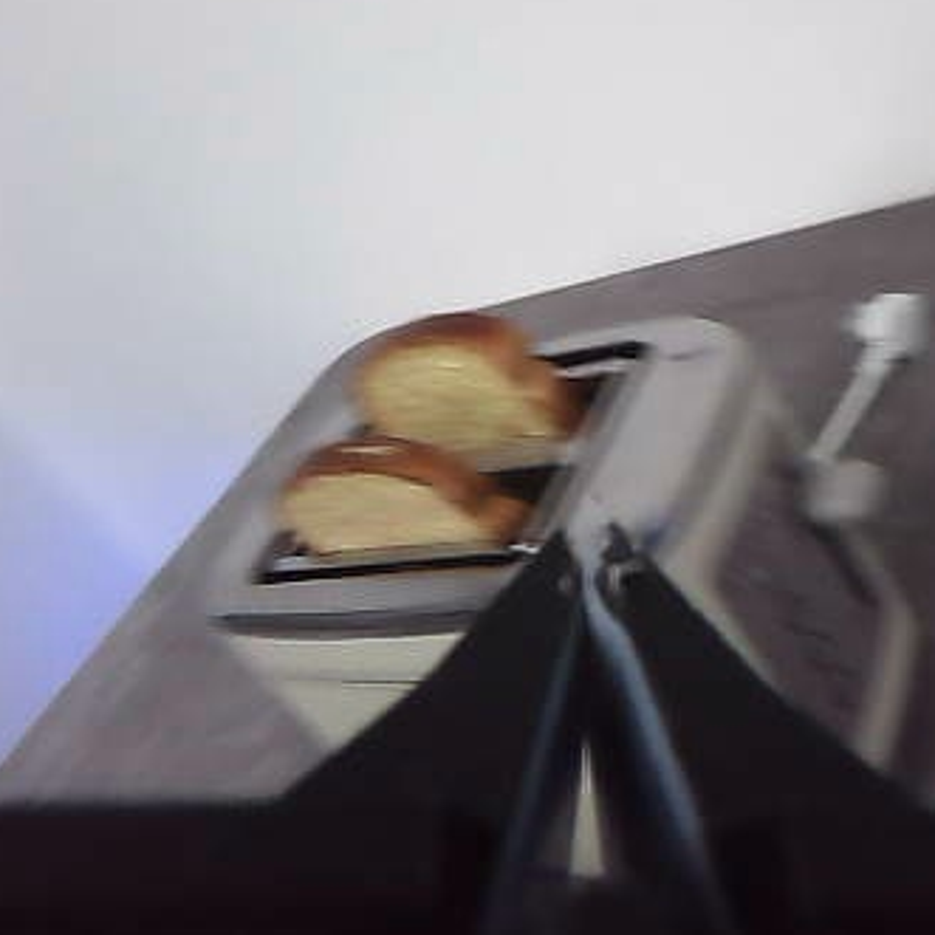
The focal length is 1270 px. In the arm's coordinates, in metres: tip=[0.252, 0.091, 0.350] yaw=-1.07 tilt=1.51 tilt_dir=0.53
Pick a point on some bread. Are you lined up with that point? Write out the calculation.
Bread: pixel (377, 490)
Going straight down, the gripper lands: below the picture
Error right in the picture ~ -0.146 m
Error up in the picture ~ 0.286 m
Picture right, in the arm's axes = (cos(yaw), sin(yaw)) = (cos(-1.07), sin(-1.07)) = (0.480, -0.877)
Picture up, in the arm's axes = (-sin(yaw), cos(yaw)) = (0.877, 0.480)
Move = error right * picture right + error up * picture up = -0.146 * (0.480, -0.877) + 0.286 * (0.877, 0.480) = (0.181, 0.265) m
Goal = tip + move = (0.252, 0.091) + (0.181, 0.265) = (0.433, 0.356) m
Distance to move = sqrt(0.181**2 + 0.265**2) = 0.321 m
Lined up (within 0.02 m)? 0.321 >= 0.02, so no
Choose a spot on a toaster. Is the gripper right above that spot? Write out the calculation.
Toaster: pixel (690, 459)
Going straight down, the gripper lands: below the picture
Error right in the picture ~ -0.034 m
Error up in the picture ~ 0.268 m
Picture right, in the arm's axes = (cos(yaw), sin(yaw)) = (cos(-1.07), sin(-1.07)) = (0.480, -0.877)
Picture up, in the arm's axes = (-sin(yaw), cos(yaw)) = (0.877, 0.480)
Move = error right * picture right + error up * picture up = -0.034 * (0.480, -0.877) + 0.268 * (0.877, 0.480) = (0.219, 0.158) m
Goal = tip + move = (0.252, 0.091) + (0.219, 0.158) = (0.471, 0.249) m
Distance to move = sqrt(0.219**2 + 0.158**2) = 0.270 m
Lined up (within 0.02 m)? 0.270 >= 0.02, so no
